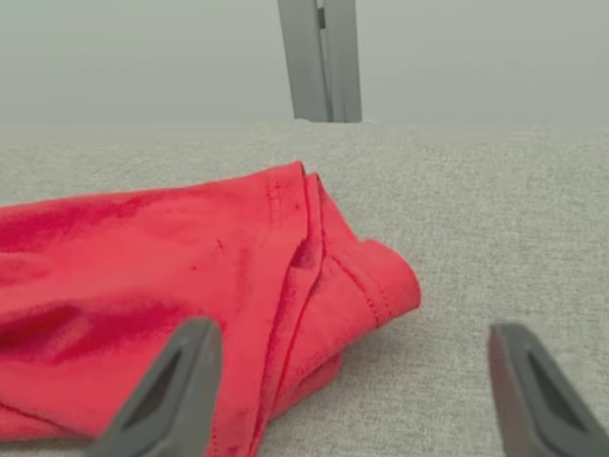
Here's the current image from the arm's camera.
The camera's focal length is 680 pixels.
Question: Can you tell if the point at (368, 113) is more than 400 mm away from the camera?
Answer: Yes

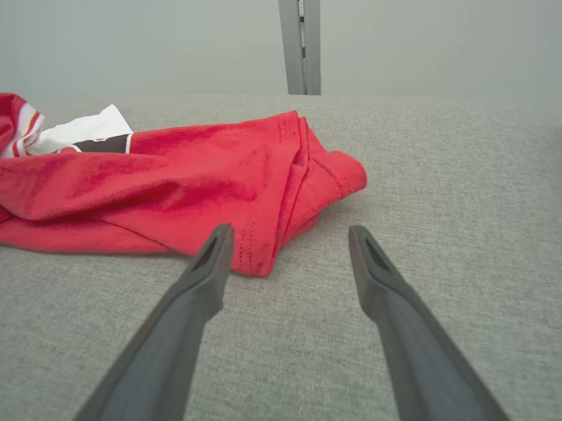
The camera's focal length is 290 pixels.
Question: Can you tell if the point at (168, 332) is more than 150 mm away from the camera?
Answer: No

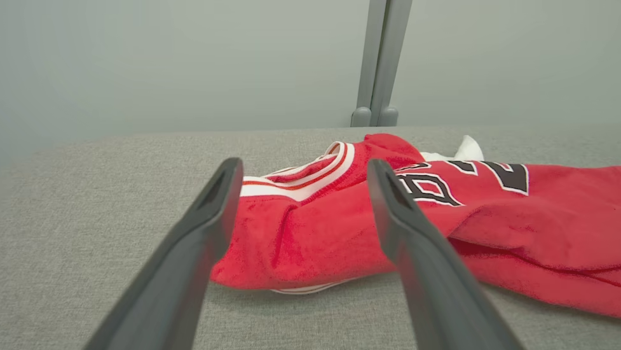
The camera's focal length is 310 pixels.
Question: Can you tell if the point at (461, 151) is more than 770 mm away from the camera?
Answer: No

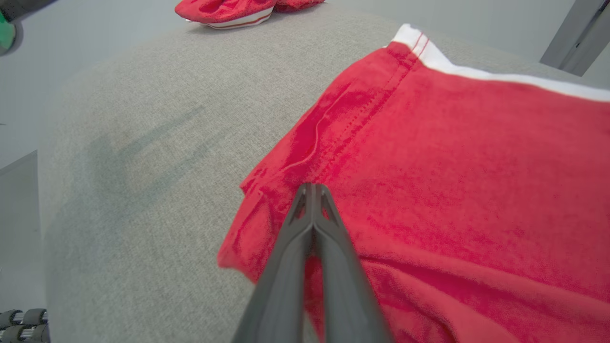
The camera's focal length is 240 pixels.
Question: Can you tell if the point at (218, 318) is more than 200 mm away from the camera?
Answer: No

